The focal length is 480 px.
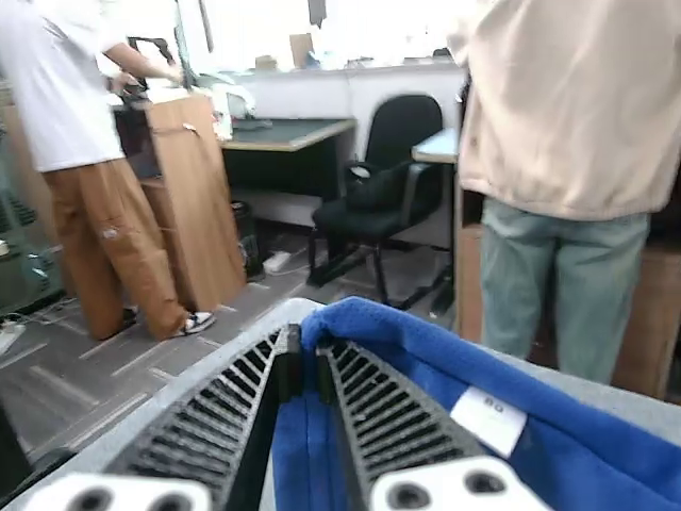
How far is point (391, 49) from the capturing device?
210.2 centimetres

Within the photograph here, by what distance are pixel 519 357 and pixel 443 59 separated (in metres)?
1.287

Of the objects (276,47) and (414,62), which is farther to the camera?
(276,47)

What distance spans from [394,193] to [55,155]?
118.0 centimetres

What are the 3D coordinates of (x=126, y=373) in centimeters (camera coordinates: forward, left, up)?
(174.1, 72.1, -43.4)

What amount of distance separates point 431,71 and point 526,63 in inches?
45.60

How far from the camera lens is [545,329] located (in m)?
1.162

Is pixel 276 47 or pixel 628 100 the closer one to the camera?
pixel 628 100

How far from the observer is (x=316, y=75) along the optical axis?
2229 millimetres

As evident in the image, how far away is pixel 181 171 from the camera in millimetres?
1831

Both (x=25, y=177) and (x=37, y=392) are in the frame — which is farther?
(x=25, y=177)

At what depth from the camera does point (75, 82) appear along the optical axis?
153.9cm

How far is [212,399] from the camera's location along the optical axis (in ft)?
0.323

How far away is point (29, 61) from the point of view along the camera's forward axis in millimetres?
1449

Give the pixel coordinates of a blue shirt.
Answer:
(425,373)

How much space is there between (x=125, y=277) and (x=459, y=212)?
123.3 cm

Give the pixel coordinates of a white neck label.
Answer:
[487,417]

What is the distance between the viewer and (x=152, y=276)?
1810mm

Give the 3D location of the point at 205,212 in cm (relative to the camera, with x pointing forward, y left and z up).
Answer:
(196.1, 49.3, 15.8)
